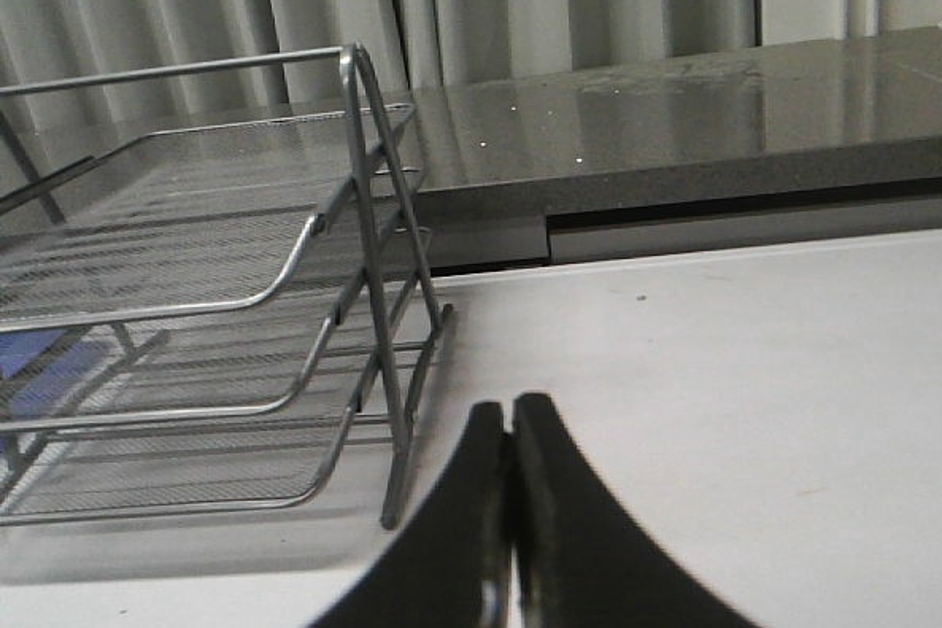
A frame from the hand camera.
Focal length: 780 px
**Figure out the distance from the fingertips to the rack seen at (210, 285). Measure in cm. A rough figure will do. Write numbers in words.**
Thirty-six centimetres.

